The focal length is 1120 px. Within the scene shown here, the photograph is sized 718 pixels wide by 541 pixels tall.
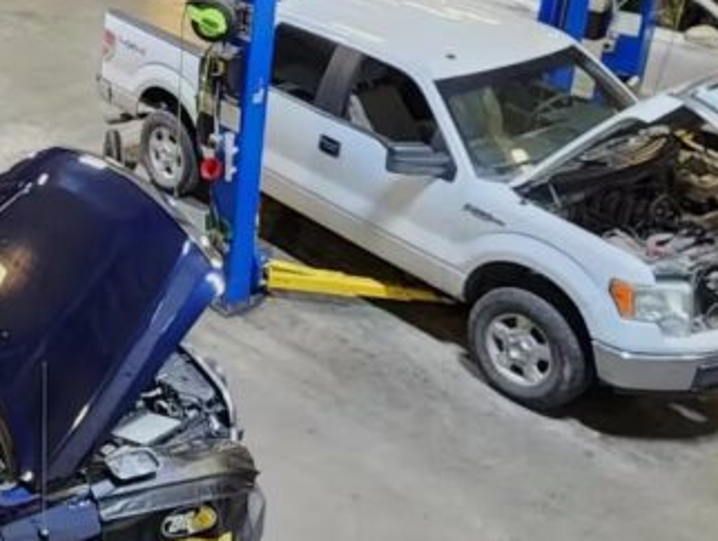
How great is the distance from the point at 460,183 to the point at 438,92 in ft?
1.65

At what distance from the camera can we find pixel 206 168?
6.10 metres

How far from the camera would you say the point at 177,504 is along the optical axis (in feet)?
11.9

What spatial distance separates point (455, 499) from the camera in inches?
208

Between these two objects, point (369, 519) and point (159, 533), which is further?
point (369, 519)

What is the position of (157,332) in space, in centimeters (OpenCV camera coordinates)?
(-66, 20, 364)

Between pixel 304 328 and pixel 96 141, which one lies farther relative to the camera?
pixel 96 141

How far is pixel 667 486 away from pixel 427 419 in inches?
45.7

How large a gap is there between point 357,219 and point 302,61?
1038 mm

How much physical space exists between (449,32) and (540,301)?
1.68 m

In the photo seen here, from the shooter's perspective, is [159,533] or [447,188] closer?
[159,533]

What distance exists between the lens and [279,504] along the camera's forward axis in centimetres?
508

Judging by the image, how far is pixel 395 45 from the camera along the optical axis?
20.2 feet

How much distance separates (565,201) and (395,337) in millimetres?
1262

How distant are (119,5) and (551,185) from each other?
24.3 feet

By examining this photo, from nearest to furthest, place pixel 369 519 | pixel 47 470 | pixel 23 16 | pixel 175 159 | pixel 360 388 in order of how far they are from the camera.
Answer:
1. pixel 47 470
2. pixel 369 519
3. pixel 360 388
4. pixel 175 159
5. pixel 23 16

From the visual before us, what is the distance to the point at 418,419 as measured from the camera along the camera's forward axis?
5.79 meters

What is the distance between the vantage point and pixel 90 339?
3.70 metres

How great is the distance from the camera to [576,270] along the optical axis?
554 cm

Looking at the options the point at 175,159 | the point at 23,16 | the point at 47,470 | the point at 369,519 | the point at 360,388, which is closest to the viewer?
the point at 47,470

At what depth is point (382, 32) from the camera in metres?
6.32

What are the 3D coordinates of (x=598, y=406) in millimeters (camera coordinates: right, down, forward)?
(1240, 699, 6123)

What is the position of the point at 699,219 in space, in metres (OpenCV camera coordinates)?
(1.80, -0.29, 6.19)
